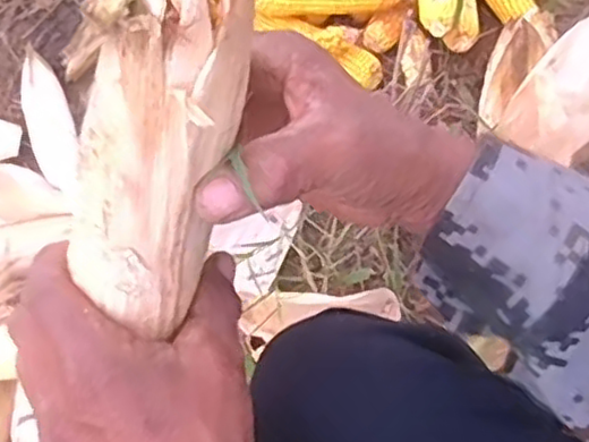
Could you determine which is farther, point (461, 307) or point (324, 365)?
point (324, 365)

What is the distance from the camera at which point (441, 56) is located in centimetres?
103.2

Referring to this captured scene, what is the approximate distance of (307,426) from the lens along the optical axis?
0.44m

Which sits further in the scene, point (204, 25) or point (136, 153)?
point (136, 153)

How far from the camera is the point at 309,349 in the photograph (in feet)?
1.51

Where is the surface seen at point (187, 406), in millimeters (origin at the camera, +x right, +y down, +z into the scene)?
(-45, 78, 330)

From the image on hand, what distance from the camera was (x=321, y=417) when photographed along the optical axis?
0.44m

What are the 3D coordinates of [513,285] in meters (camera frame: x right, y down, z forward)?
(0.102, 0.029, 0.354)

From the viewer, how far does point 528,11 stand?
39.37 inches

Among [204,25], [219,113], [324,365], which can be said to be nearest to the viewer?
[204,25]

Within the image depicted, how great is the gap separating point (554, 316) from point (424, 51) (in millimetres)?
736

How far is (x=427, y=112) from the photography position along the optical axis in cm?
100.8

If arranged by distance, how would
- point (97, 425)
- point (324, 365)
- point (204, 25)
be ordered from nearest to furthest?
1. point (204, 25)
2. point (97, 425)
3. point (324, 365)

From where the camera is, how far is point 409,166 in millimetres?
323

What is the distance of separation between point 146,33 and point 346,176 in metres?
0.10

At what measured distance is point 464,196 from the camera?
0.34 meters

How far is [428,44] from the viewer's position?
3.353 feet

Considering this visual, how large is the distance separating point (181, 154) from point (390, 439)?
0.749ft

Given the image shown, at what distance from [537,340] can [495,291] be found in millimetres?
29

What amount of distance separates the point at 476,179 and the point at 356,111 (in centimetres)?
6.6

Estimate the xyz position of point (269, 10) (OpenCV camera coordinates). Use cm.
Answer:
(-3.5, -29.0, 101.7)

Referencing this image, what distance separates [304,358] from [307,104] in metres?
0.19

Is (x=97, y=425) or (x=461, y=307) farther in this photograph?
(x=461, y=307)
